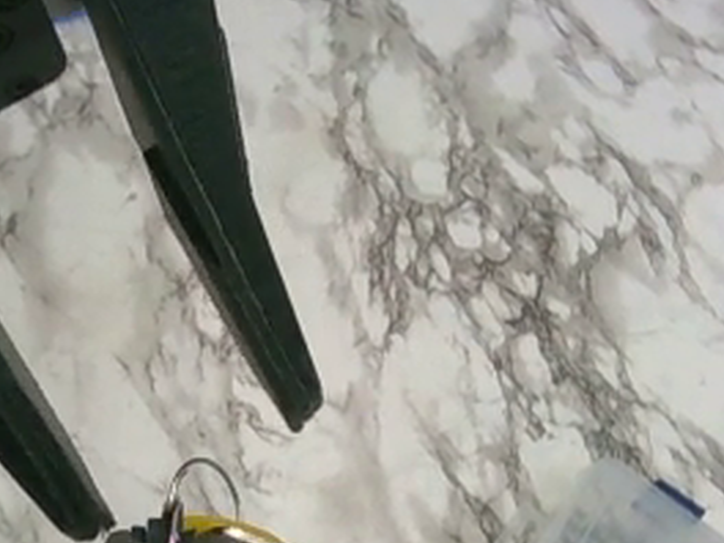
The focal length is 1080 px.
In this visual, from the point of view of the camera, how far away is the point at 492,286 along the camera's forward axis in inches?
24.32

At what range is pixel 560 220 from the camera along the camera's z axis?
2.205ft

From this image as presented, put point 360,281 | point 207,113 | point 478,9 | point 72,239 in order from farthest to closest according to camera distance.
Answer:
point 478,9, point 360,281, point 72,239, point 207,113

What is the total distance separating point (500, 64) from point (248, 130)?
20.2 cm

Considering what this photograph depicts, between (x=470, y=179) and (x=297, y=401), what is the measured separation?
1.670 feet

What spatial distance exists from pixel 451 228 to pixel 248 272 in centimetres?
48.2

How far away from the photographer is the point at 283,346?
0.16m

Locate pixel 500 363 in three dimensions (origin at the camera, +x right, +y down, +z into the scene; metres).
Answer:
(0.073, 0.050, 0.584)

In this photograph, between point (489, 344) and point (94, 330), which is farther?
point (489, 344)

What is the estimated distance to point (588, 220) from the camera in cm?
68.0

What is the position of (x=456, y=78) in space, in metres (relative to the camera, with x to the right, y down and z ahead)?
(0.058, -0.122, 0.725)

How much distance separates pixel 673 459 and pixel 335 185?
9.34 inches

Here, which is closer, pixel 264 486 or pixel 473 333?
pixel 264 486

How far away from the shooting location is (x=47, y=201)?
1.811 feet

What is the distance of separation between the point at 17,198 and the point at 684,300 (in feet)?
1.27

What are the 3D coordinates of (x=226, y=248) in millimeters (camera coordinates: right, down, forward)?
(-20, -3, 157)

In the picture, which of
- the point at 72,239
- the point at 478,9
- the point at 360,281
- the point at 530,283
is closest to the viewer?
the point at 72,239

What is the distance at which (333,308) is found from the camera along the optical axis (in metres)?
0.57

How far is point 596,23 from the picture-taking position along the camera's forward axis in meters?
0.82

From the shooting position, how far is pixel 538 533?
1.719 ft

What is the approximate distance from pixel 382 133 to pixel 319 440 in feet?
0.74

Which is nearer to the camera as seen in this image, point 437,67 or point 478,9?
point 437,67

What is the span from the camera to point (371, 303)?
58.1 centimetres
